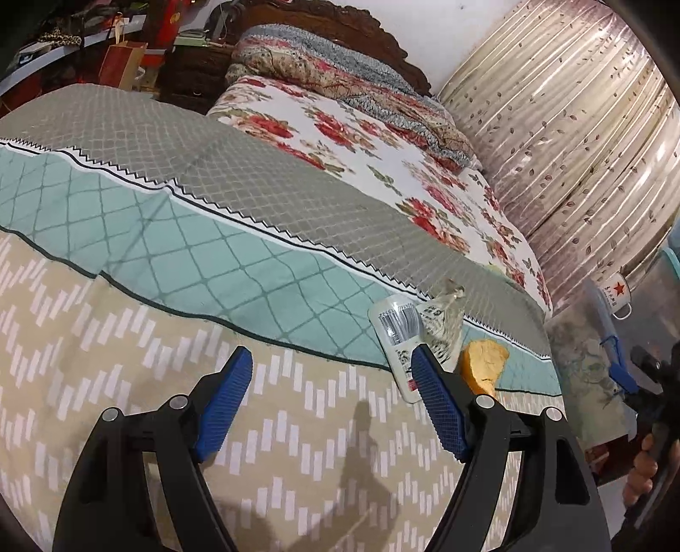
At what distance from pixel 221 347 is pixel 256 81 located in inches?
37.77

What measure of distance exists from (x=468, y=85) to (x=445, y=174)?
4.148 ft

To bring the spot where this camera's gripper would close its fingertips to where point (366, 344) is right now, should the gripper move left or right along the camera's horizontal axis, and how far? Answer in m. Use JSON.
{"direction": "right", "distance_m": 0.023}

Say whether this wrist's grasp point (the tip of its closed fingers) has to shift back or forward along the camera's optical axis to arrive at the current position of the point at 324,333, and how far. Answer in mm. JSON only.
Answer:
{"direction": "forward", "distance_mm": 34}

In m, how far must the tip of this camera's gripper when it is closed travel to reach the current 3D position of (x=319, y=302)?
0.05

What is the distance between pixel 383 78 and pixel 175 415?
196.0 centimetres

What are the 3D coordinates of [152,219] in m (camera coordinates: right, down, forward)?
(-0.117, -0.043, 0.136)

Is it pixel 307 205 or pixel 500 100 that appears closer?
pixel 307 205

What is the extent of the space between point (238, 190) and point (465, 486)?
0.769 feet

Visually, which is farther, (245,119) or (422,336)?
(245,119)

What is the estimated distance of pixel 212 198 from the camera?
0.18 meters

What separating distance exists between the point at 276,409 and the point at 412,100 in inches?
73.25

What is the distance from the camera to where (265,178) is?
9.24 inches

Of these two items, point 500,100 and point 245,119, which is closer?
point 245,119

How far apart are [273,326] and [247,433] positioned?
2.46 inches

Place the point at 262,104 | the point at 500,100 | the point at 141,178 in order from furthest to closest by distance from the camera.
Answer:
the point at 500,100 → the point at 262,104 → the point at 141,178

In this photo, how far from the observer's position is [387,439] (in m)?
0.14

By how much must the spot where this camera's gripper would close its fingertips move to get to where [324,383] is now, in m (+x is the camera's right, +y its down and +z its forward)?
(-0.005, 0.021, 0.012)

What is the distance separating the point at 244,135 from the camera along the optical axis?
0.904 feet

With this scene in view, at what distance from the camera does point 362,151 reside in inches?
25.94

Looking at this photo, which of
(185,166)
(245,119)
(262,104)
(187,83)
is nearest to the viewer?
(185,166)

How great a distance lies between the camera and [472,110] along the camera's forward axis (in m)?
1.41

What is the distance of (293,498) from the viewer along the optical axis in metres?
0.09

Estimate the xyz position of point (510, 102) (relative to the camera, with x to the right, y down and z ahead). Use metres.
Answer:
(1.186, -1.228, 1.109)

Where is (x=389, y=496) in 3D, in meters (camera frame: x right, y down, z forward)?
(0.033, 0.126, 0.116)

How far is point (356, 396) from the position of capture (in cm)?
14.9

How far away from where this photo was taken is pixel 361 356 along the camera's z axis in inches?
6.68
